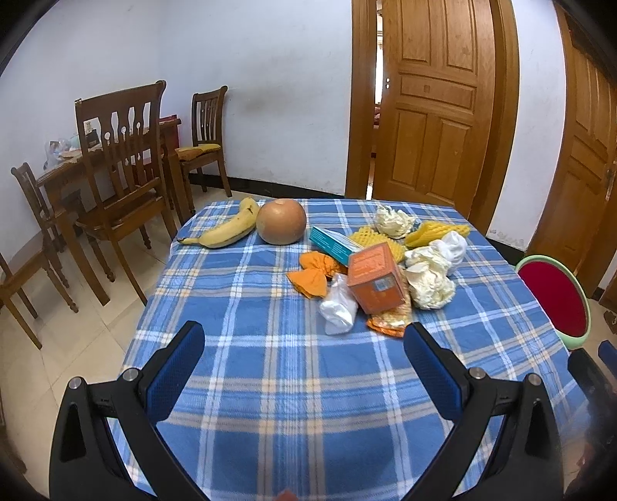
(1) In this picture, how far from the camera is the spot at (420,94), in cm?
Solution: I'd estimate 118 cm.
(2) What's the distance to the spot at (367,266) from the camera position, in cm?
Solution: Close to 22 cm.
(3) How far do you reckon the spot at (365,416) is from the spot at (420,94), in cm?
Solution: Around 174 cm.
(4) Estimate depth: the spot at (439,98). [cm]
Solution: It's about 111 cm away.
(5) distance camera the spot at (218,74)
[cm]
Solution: That's 137 cm.
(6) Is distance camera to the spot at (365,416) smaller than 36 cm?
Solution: Yes.
